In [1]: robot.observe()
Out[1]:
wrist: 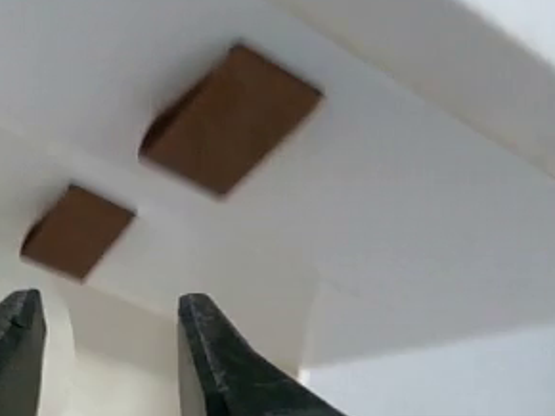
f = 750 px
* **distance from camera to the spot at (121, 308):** 13.3 inches
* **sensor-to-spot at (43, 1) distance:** 5.1 inches
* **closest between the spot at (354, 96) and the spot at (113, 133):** The spot at (354, 96)
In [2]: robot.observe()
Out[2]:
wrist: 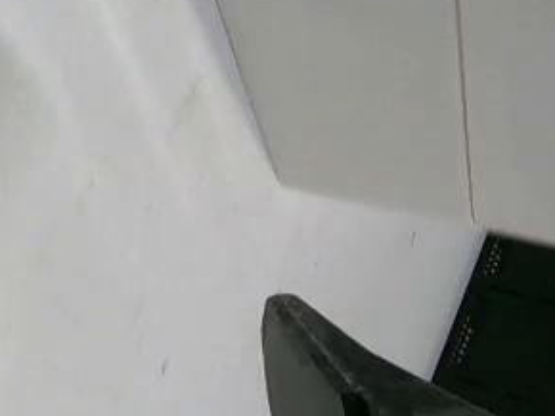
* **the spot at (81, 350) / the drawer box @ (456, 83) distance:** 5.3 inches
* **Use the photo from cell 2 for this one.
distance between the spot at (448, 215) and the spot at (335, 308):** 4.9 inches
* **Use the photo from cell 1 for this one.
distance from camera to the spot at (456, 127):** 5.7 inches
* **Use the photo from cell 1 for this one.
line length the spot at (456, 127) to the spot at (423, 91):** 0.4 inches
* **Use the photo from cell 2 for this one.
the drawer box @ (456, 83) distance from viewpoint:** 9.0 inches
